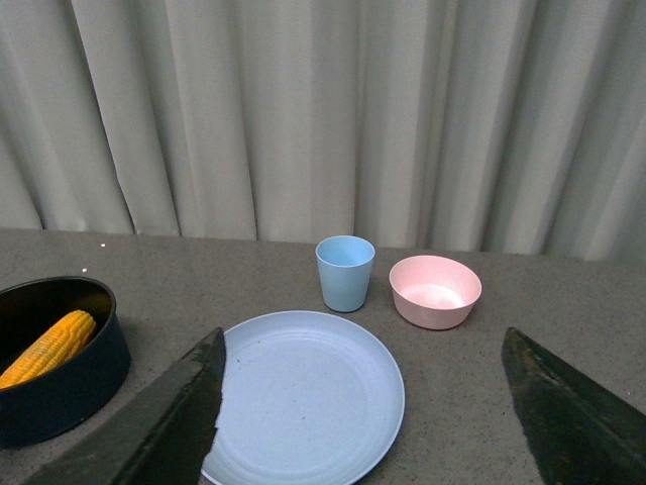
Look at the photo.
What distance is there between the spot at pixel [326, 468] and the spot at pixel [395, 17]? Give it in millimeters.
542
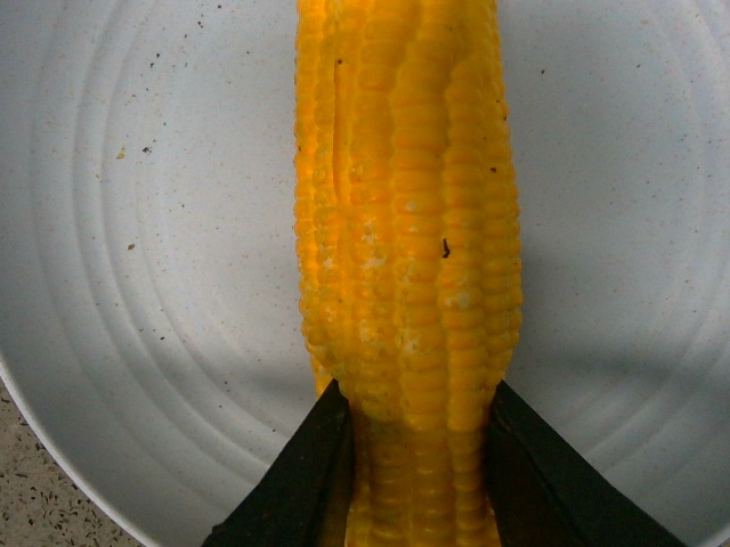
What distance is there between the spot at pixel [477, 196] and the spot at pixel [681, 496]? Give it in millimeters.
101
